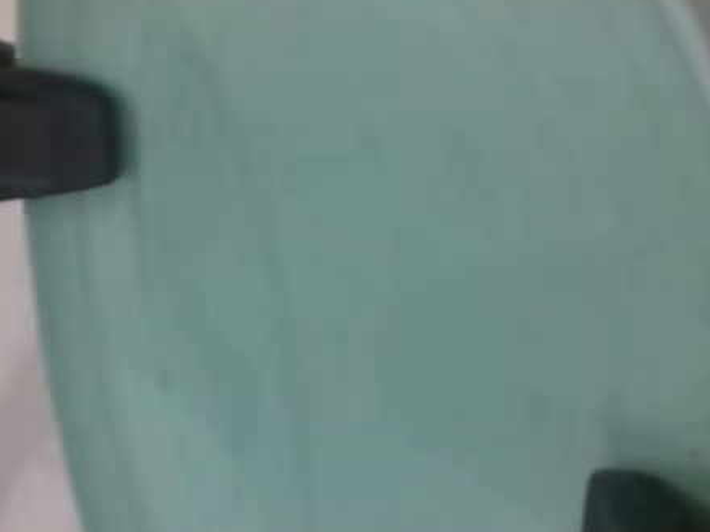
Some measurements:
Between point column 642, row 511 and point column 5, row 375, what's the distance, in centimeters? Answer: about 48.1 cm
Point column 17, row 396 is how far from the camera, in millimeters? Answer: about 523 mm
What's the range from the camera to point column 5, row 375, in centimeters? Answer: about 53.7 cm
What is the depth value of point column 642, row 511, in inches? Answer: about 4.5 in
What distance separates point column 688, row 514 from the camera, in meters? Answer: about 0.115 m
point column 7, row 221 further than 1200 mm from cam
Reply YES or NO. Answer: NO
